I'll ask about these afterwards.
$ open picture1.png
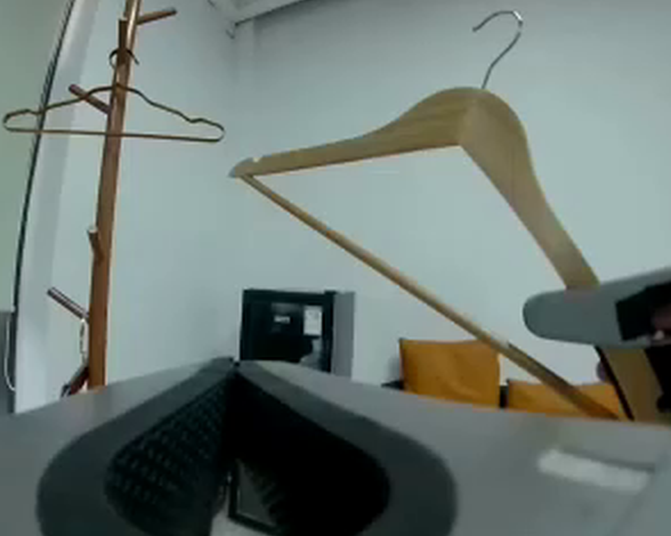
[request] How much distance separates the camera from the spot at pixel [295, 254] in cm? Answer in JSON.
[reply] {"value_cm": 173.6}
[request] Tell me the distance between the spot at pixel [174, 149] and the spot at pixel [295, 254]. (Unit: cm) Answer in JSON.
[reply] {"value_cm": 78.5}
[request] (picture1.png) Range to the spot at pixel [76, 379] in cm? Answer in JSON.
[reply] {"value_cm": 45.9}
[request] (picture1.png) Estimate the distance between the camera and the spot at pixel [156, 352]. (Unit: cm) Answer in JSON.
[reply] {"value_cm": 133.2}
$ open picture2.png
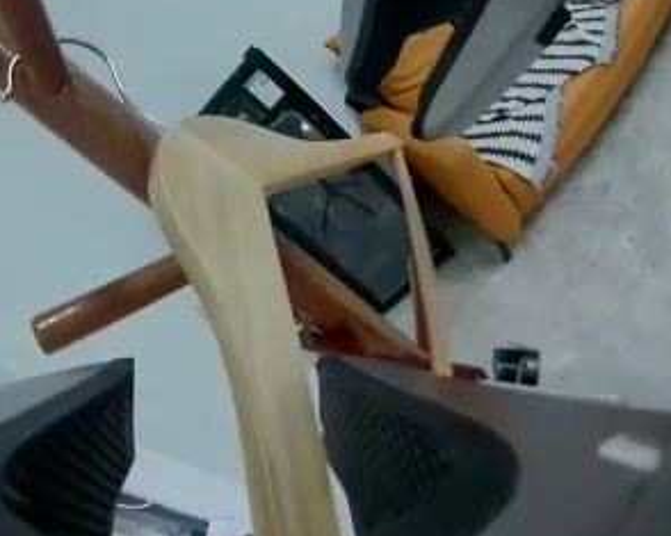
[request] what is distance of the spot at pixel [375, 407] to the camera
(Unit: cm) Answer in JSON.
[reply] {"value_cm": 8.0}
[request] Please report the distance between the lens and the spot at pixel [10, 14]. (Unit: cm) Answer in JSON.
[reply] {"value_cm": 5.7}
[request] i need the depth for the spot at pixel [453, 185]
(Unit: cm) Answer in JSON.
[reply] {"value_cm": 102.1}
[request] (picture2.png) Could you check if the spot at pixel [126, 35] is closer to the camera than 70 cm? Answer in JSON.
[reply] {"value": false}
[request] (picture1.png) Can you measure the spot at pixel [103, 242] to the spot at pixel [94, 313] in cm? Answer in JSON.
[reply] {"value_cm": 12.5}
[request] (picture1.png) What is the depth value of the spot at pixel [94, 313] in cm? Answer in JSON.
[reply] {"value_cm": 49.2}
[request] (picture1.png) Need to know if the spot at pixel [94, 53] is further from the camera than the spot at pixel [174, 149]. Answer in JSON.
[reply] {"value": false}
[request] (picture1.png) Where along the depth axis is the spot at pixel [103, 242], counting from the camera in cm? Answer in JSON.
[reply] {"value_cm": 49.5}
